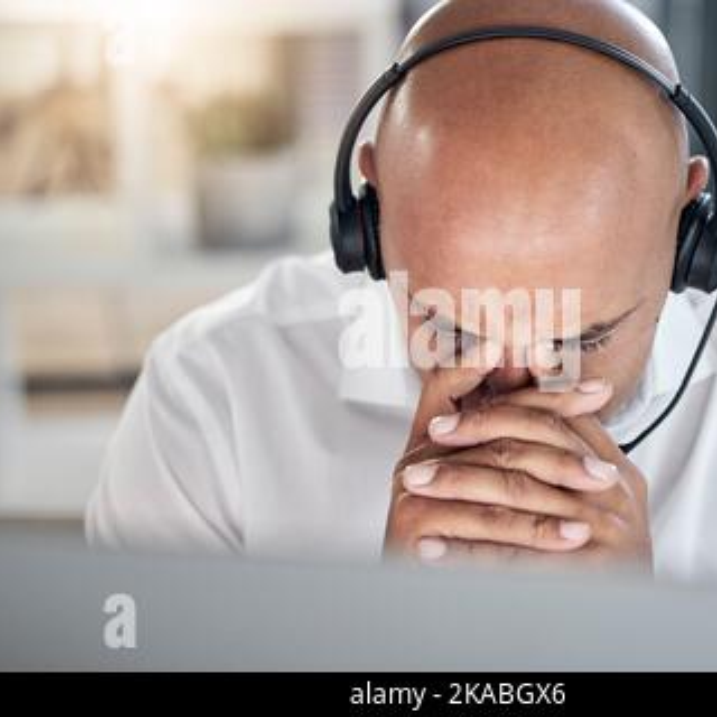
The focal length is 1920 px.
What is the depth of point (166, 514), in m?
0.949
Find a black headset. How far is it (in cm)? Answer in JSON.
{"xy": [693, 222], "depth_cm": 93.6}
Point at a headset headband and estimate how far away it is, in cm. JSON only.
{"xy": [541, 34], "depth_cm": 86.7}
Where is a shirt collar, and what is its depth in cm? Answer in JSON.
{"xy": [621, 426], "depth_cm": 96.1}
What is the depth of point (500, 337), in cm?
87.9
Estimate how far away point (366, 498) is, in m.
0.952
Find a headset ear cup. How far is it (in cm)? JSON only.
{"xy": [691, 240], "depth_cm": 93.8}
